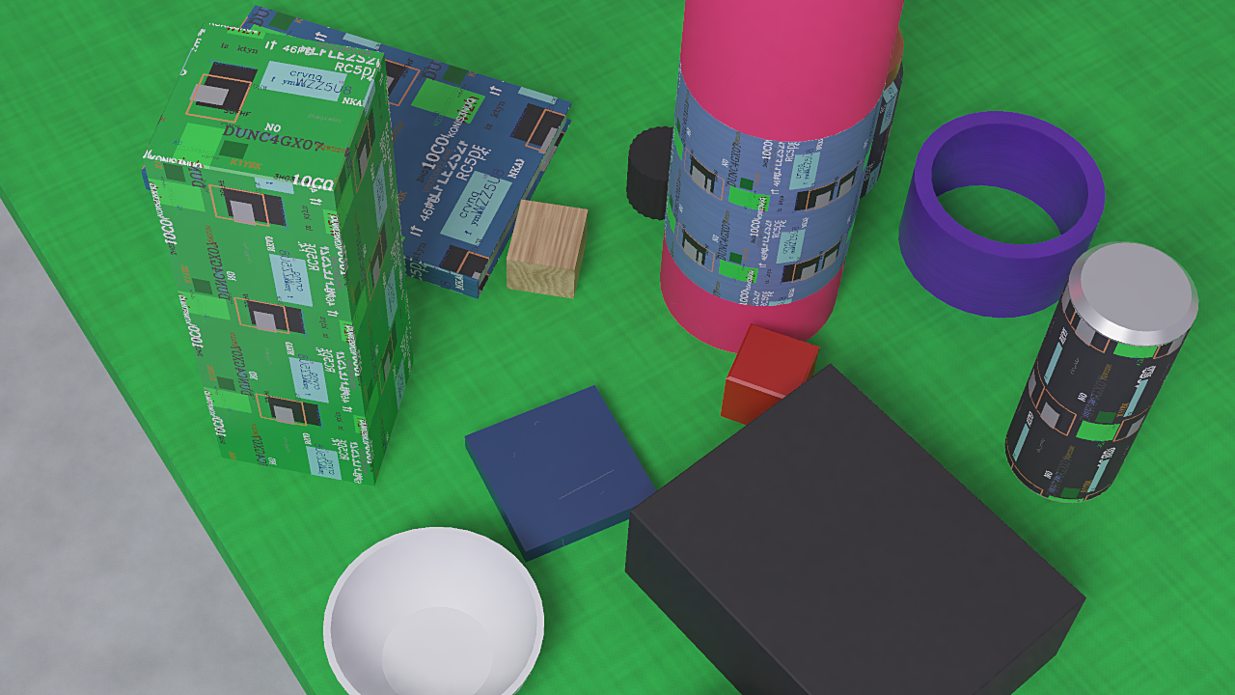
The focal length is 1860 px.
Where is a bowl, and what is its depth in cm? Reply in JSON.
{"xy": [434, 617], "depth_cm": 80.4}
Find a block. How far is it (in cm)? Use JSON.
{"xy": [546, 249], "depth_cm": 89.6}
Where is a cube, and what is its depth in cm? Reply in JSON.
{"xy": [765, 373], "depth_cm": 84.7}
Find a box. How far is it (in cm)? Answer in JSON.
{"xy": [844, 561], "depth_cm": 76.8}
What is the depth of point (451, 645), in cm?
79.7
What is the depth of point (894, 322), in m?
0.91
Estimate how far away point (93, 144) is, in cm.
95.3
